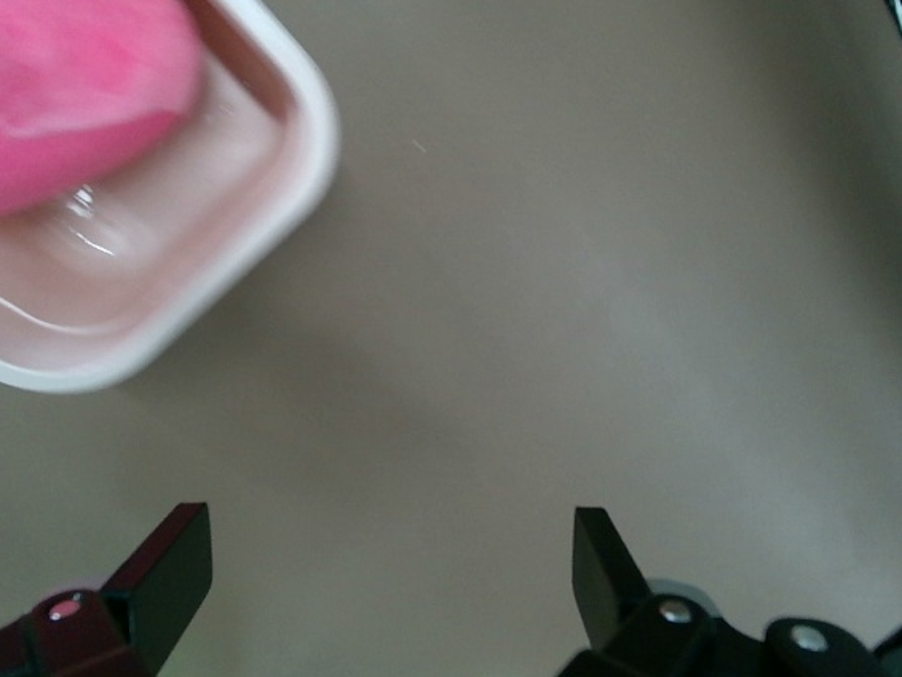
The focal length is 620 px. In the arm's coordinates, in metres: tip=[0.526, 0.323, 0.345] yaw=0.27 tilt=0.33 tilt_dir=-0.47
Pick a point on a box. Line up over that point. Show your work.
Box: at (267, 222)
Going straight down, the gripper lands at: (312, 234)
Gap right in the picture: about -0.030 m
Gap up in the picture: about 0.037 m
Picture right, in the arm's axes = (cos(yaw), sin(yaw)) = (cos(0.27), sin(0.27)) = (0.964, 0.267)
Picture up, in the arm's axes = (-sin(yaw), cos(yaw)) = (-0.267, 0.964)
Move = gap right * picture right + gap up * picture up = -0.030 * (0.964, 0.267) + 0.037 * (-0.267, 0.964) = (-0.039, 0.028) m
Target = tip + move = (0.526, 0.323) + (-0.039, 0.028) = (0.487, 0.351) m
Length of the move = sqrt((-0.039)^2 + 0.028^2) = 0.048 m
Lined up before the move (within 0.02 m)? 0.048 >= 0.02, so no
